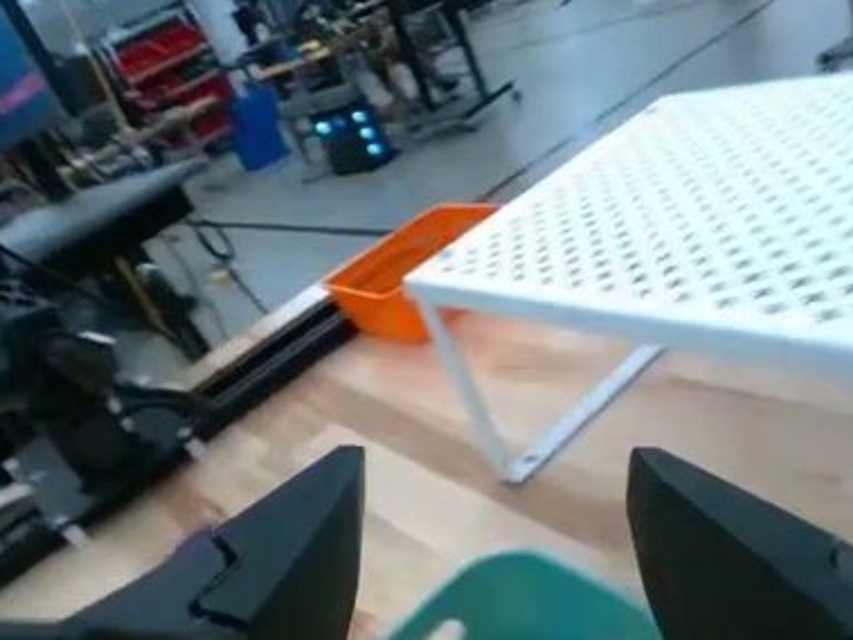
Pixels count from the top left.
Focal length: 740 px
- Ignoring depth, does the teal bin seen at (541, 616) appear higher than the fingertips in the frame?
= no
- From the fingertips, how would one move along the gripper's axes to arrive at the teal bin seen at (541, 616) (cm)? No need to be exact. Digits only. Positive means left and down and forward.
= [-3, 14, 13]
